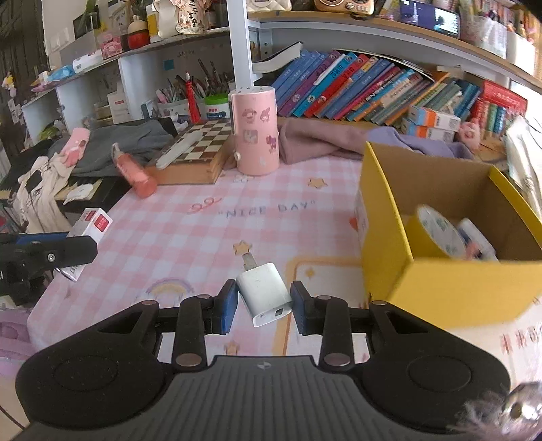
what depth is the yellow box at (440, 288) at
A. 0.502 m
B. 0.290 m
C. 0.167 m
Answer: C.
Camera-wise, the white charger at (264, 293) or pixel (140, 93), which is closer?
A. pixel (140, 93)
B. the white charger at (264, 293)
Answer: B.
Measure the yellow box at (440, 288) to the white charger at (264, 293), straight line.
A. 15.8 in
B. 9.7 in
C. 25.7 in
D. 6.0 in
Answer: D.
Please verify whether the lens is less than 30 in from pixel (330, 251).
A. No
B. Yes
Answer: B.
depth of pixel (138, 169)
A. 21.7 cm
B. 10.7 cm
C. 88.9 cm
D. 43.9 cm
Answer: D.
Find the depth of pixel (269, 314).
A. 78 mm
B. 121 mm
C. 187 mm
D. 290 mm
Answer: B.
